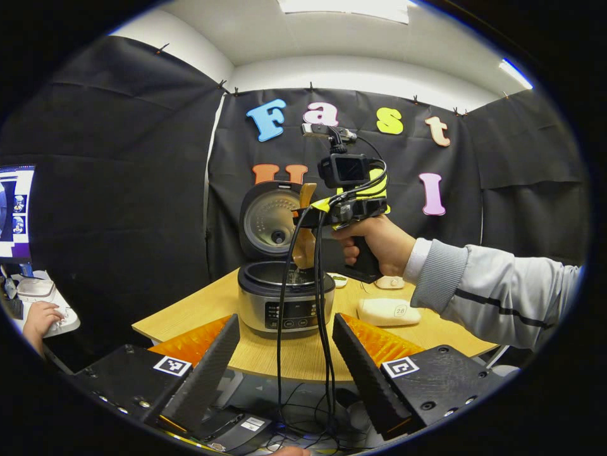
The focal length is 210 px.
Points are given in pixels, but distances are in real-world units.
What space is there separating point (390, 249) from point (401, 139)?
1.14 metres

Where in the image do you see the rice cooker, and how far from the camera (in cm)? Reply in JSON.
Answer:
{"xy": [289, 306], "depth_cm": 36.6}

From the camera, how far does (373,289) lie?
751 mm

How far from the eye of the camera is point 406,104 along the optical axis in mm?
1019

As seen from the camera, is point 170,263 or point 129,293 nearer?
point 129,293

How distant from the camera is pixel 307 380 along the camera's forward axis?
25.6 centimetres

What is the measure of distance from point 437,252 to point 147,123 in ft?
3.81

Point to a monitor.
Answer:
[8,212]

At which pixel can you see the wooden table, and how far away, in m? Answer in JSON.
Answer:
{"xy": [188, 313], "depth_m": 0.426}

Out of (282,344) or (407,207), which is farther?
(407,207)

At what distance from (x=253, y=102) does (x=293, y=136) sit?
1.419ft

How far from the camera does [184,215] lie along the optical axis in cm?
95.6

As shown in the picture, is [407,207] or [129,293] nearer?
[129,293]

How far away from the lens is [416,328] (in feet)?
1.36

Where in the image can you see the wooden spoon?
[303,244]

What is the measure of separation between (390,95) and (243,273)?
4.972 feet

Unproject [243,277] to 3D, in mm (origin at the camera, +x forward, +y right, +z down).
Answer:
(423, -134, 124)

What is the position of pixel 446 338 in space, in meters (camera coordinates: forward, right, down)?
(0.337, 0.367, 0.311)

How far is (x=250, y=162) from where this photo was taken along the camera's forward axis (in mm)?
1097

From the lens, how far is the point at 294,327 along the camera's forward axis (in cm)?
37.8

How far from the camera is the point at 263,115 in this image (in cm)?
107.7
